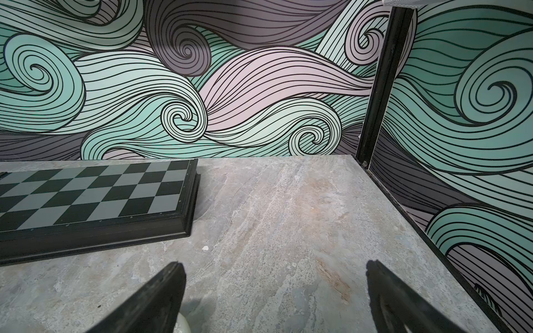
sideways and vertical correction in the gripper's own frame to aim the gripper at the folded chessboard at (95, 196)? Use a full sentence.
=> It's 10.6 inches to the left and 3.1 inches down in the gripper's frame.
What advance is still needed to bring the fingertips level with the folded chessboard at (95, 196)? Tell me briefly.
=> The folded chessboard at (95, 196) is 6.6 inches ahead.
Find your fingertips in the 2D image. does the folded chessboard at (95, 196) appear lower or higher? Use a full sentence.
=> The folded chessboard at (95, 196) is higher in the 2D image.
